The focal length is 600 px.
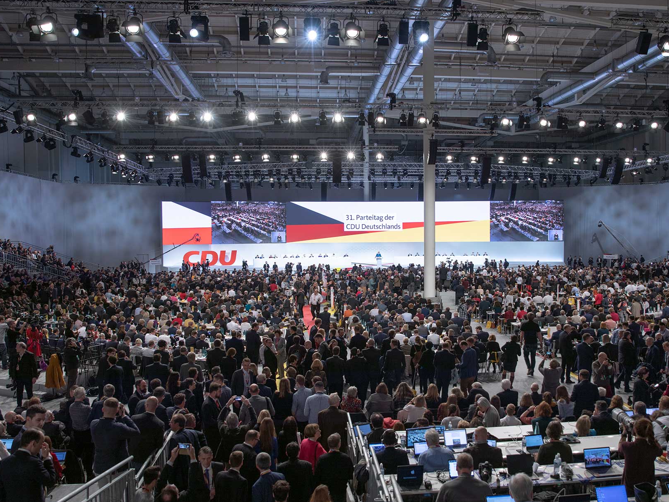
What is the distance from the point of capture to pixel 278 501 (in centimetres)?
416

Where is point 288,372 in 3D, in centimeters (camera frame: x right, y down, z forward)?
(-68, 182, 908)

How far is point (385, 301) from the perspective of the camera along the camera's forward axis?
16350mm

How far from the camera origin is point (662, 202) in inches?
1196

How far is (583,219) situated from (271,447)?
31.6 metres

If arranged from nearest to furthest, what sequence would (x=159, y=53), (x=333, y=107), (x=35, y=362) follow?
(x=35, y=362), (x=159, y=53), (x=333, y=107)

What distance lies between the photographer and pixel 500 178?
32301 mm

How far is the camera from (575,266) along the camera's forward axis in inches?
1197

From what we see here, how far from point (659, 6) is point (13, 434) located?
1502 cm

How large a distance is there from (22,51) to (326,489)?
18.9 meters

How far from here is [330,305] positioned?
69.4 ft

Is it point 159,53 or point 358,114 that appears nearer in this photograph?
point 159,53

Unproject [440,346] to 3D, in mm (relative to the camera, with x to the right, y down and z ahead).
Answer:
(1772, 1591, 9917)

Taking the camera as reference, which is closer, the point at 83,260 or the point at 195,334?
the point at 195,334

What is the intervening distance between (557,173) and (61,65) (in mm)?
24001

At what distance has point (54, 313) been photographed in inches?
696

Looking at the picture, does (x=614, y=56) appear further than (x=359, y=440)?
Yes

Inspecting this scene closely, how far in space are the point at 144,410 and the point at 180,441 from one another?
131 centimetres

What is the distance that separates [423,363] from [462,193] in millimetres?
25399

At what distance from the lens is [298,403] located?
7.48 metres

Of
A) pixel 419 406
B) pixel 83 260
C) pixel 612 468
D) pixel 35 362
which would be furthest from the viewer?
pixel 83 260

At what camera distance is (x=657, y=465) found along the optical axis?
17.8ft

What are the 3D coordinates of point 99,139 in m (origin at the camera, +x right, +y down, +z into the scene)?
(-12.05, -5.72, 31.81)
